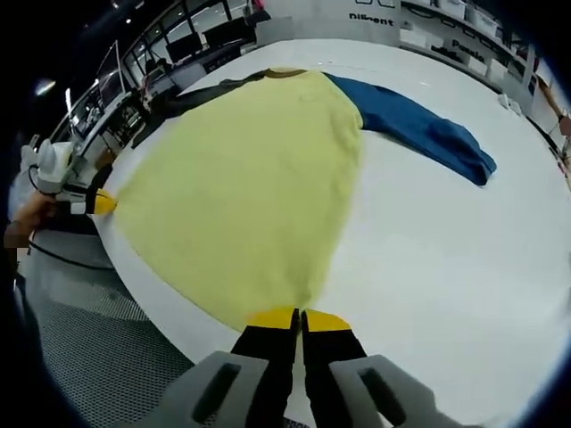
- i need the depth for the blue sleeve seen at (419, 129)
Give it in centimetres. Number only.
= 18.0
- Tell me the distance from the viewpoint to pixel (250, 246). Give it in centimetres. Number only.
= 14.5
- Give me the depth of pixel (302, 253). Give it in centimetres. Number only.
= 13.7
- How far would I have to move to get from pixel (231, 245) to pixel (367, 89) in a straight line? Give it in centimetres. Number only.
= 28.8
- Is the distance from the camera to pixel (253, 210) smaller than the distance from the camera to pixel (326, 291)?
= Nope.
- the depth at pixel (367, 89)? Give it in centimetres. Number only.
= 22.2
